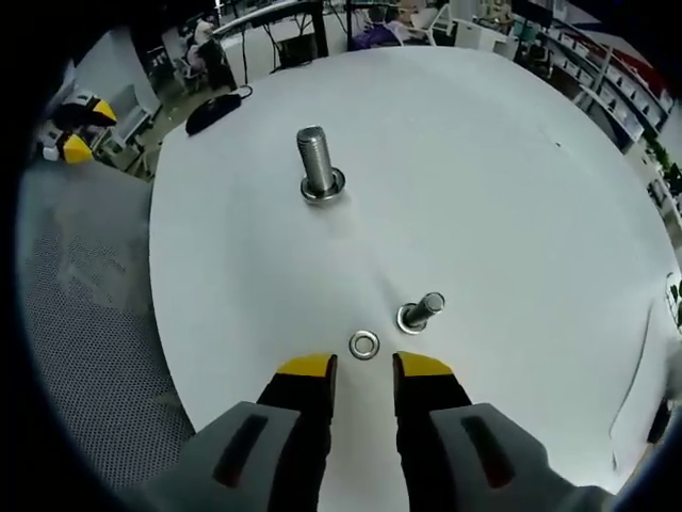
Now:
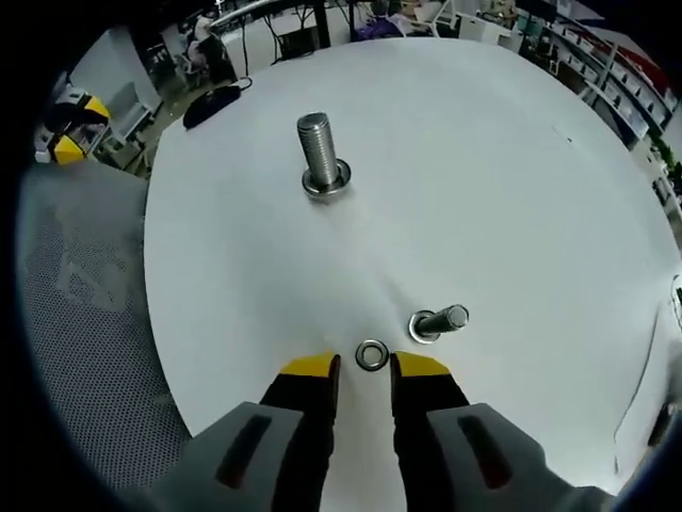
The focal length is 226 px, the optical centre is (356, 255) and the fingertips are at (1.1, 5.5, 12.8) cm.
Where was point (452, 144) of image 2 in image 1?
[441, 151]
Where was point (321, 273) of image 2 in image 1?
[318, 271]
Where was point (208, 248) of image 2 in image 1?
[212, 248]
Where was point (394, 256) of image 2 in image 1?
[385, 255]
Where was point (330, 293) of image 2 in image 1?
[327, 290]
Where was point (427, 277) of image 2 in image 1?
[415, 273]
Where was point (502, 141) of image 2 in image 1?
[491, 148]
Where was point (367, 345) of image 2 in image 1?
[360, 336]
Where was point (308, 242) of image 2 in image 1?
[306, 243]
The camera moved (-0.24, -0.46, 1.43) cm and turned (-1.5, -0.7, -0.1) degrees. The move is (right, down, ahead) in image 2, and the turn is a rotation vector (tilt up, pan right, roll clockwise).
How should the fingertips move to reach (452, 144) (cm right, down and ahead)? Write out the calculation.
Same point in image 1: (441, 151)
Lens distortion: too large to triangulate
Depth ≈ 18.6 cm
Right of the camera ≈ 9.4 cm
Down from the camera ≈ -10.8 cm
From the fingertips = (right, down, depth) - fingertips = (9.4, -10.8, 18.6) - (1.1, 5.5, 12.8) = (8.3, -16.3, 5.8) cm
Would the fingertips close on that exact spot? no
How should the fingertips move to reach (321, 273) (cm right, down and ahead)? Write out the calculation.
Same point in image 1: (318, 271)
Lens distortion: small
With the camera's turn undone = (318, 271) rotated by (1.5, 0.7, 0.1) degrees = (321, 265)
Shift in y = 265 - 273 = -8 px, too small to triangulate
Depth ≈ 14.4 cm
Right of the camera = (x - centre x) × depth / focal length = (321 - 356) × 14.4 / 226 = -2.2 cm
Down from the camera = (y - centre y) × depth / focal length = (273 - 255) × 14.4 / 226 = 1.1 cm
From the fingertips = (right, down, depth) - fingertips = (-2.2, 1.1, 14.4) - (1.1, 5.5, 12.8) = (-3.3, -4.4, 1.6) cm
Would the fingertips close on that exact spot? no
